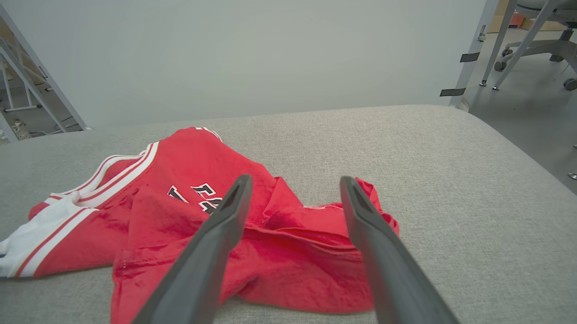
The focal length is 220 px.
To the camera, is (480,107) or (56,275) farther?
(480,107)

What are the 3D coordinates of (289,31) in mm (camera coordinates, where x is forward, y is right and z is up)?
(523, 3, 309)

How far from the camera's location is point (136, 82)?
62.8 cm

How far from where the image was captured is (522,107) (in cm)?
107.9

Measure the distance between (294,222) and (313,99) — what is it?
51.0cm

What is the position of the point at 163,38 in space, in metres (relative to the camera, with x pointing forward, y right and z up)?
(0.545, -0.313, 0.310)

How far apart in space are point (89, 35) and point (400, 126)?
77.1cm

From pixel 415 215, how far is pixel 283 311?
156 mm

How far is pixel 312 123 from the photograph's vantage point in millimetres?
386

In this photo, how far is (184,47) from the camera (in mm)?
557

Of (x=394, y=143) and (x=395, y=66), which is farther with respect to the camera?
(x=395, y=66)

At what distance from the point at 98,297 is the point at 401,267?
0.821 ft

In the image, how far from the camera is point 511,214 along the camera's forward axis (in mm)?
218

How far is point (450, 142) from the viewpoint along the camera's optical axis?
314mm

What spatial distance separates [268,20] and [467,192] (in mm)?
514

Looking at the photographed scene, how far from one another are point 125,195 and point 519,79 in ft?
6.615

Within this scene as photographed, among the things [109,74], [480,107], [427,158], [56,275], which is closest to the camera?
[56,275]

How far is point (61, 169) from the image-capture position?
0.335 metres

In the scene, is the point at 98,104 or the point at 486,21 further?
the point at 98,104

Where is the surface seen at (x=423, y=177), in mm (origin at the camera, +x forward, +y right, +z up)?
(261, 162, -20)

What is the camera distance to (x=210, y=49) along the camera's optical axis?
0.558m

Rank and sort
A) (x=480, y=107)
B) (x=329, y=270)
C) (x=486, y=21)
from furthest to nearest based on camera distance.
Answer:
(x=480, y=107) > (x=486, y=21) > (x=329, y=270)

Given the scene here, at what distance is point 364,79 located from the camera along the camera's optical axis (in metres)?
0.588
